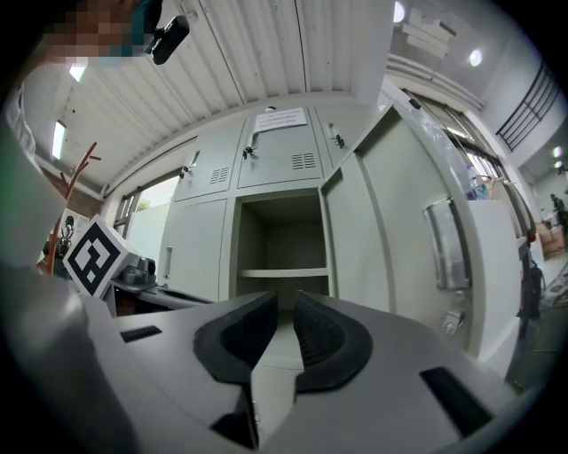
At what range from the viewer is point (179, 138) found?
1.33 m

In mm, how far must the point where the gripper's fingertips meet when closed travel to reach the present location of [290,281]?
614

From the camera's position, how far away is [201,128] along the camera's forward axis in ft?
4.17

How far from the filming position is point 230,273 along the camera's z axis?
320 millimetres

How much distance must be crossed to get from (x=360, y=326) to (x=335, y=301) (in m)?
0.03

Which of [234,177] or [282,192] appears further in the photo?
[234,177]

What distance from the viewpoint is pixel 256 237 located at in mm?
557

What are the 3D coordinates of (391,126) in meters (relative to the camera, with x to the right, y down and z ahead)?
(0.158, -0.147, 0.140)

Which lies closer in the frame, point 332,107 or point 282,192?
point 282,192

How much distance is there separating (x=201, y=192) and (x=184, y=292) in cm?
33.0

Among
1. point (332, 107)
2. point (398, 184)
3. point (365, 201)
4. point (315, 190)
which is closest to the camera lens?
point (398, 184)

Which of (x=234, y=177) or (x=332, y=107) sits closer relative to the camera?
(x=234, y=177)

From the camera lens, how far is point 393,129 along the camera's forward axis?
0.454 feet

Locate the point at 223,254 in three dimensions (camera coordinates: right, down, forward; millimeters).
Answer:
(-165, 77, 335)

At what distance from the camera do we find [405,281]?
0.13m

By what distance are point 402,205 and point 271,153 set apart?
0.41 meters

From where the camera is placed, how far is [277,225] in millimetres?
744

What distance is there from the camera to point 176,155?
1.47m

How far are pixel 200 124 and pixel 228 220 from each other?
5.866 feet

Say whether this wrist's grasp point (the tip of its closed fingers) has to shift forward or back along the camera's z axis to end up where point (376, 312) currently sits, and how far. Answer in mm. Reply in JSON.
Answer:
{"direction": "back", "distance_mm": 42}

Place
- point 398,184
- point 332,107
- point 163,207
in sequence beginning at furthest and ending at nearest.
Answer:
point 163,207
point 332,107
point 398,184

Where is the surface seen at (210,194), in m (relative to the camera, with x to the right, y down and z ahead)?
(-0.248, -0.103, 0.409)

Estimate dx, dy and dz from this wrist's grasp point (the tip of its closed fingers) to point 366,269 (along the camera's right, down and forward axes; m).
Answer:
(0.137, 0.018, 0.085)

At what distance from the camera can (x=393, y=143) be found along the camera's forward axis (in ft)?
0.47

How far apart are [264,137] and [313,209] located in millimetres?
344

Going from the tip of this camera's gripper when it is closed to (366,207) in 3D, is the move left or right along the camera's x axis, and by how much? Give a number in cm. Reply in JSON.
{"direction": "right", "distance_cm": 13.8}

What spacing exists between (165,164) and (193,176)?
199.5 cm
